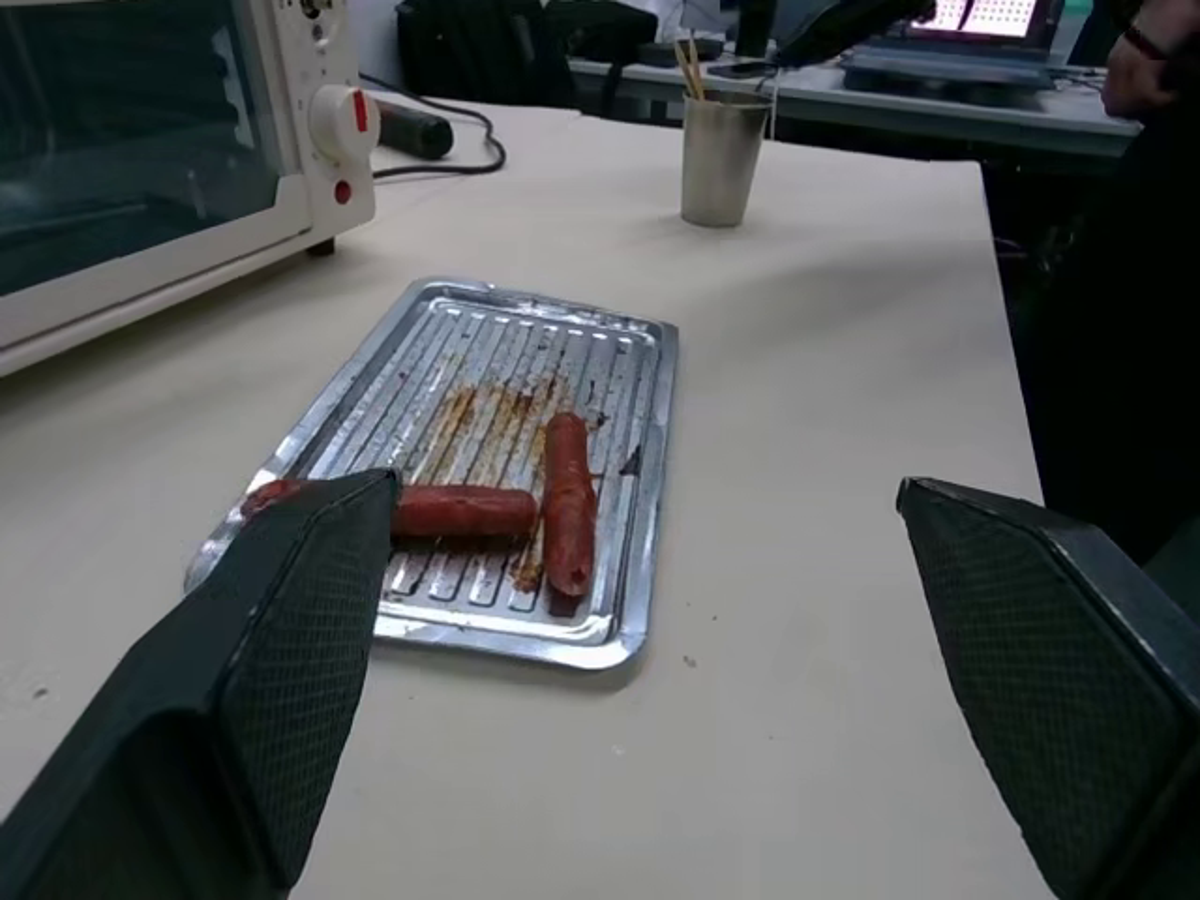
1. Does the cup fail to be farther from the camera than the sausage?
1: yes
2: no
2
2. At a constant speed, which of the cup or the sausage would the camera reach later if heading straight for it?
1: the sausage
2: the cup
2
